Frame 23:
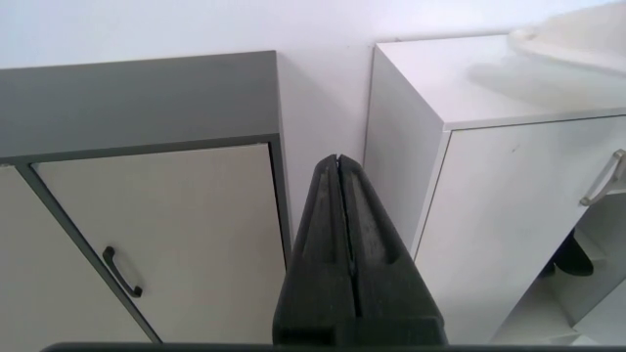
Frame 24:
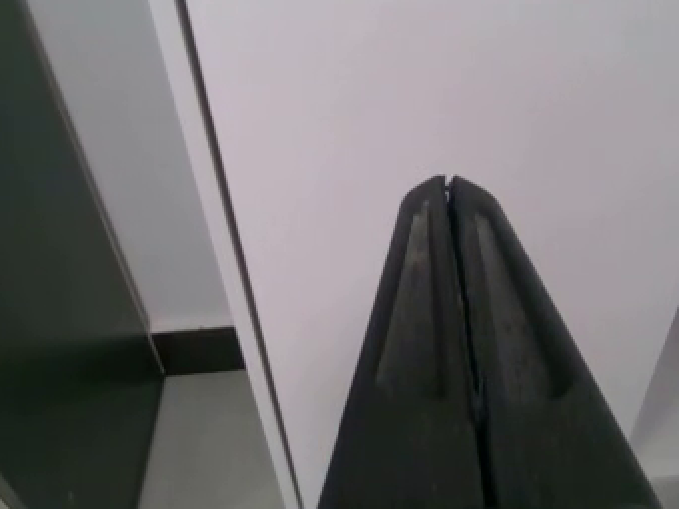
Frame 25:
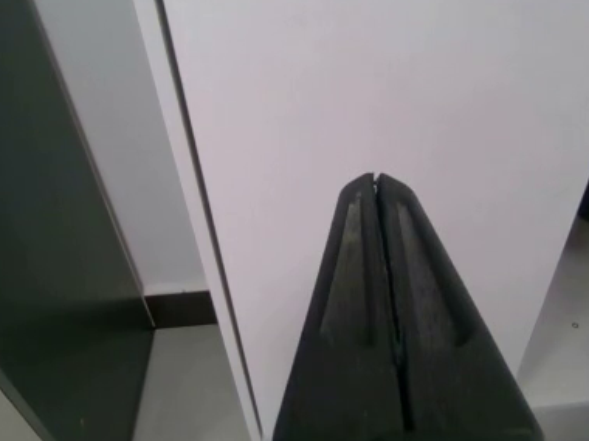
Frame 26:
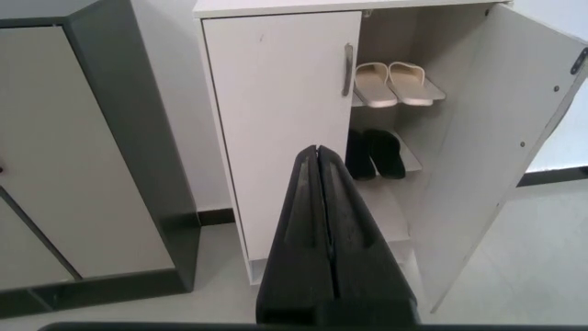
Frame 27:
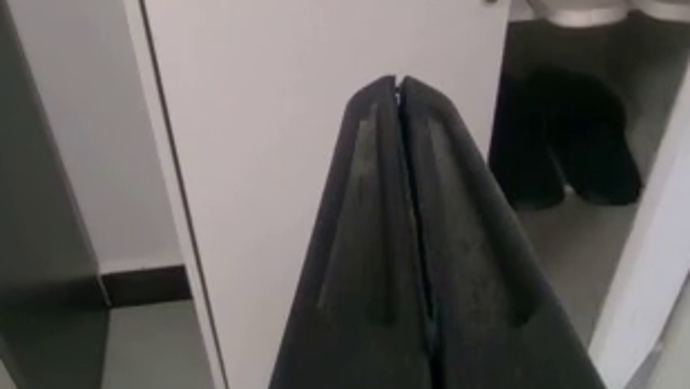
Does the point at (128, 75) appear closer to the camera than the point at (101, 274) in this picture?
Yes.
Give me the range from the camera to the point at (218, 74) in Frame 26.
48.2 centimetres.
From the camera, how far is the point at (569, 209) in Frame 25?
31.4 centimetres.
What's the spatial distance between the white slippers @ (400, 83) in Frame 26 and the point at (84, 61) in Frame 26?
56.7 centimetres.
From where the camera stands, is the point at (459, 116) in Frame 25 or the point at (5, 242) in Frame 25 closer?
The point at (459, 116) in Frame 25.
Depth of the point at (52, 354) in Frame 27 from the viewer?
76.0 centimetres.
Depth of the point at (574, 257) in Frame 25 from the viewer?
61.5 centimetres.
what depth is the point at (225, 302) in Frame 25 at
36.9 centimetres.
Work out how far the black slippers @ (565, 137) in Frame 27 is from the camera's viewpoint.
71.8 centimetres.
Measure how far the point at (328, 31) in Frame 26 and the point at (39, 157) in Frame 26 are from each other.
53.8 centimetres.
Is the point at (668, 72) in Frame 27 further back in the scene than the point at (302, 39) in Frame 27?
Yes.
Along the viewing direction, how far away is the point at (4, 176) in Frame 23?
30.6 centimetres.
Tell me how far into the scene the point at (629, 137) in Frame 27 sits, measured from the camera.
74.1 centimetres.
